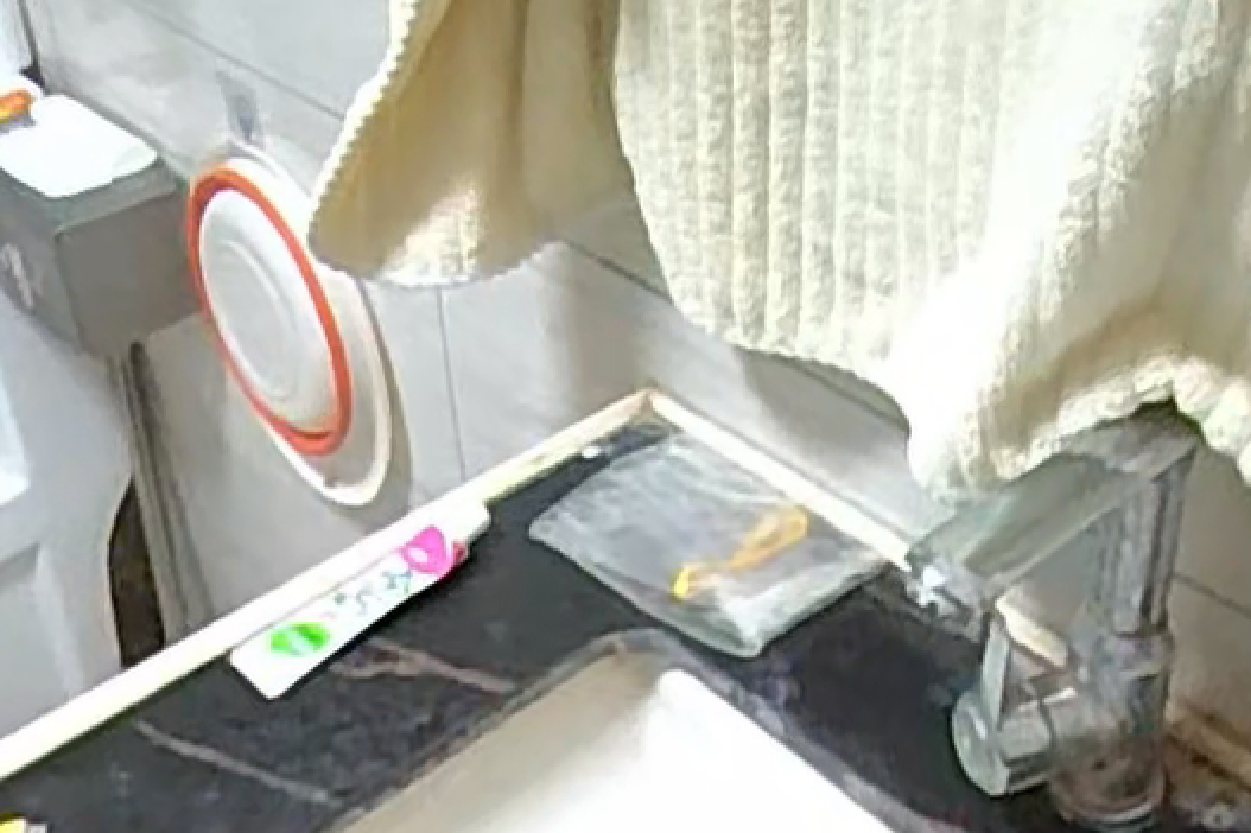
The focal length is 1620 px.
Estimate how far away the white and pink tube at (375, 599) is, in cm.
78.1
